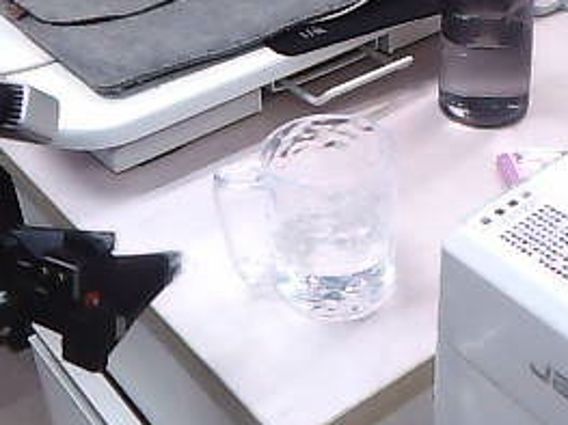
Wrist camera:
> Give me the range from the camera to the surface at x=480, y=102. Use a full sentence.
In camera coordinates, the surface at x=480, y=102 has a depth of 72.3 cm.
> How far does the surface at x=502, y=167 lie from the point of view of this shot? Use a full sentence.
Seen from the camera, the surface at x=502, y=167 lies at a depth of 68.8 cm.
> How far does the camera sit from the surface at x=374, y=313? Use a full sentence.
The surface at x=374, y=313 appears at a camera distance of 58.2 cm.
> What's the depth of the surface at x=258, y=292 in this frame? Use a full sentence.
The image puts the surface at x=258, y=292 at a depth of 60.6 cm.
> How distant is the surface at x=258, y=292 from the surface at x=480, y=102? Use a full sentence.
The surface at x=480, y=102 and the surface at x=258, y=292 are 23.9 cm apart.
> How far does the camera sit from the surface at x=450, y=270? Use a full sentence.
The camera sees the surface at x=450, y=270 at a depth of 31.8 cm.
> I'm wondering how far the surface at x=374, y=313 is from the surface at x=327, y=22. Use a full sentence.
distance from the surface at x=327, y=22 to the surface at x=374, y=313 is roughly 26.9 cm
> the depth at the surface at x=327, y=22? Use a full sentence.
The surface at x=327, y=22 lies at roughly 75.3 cm from the camera.
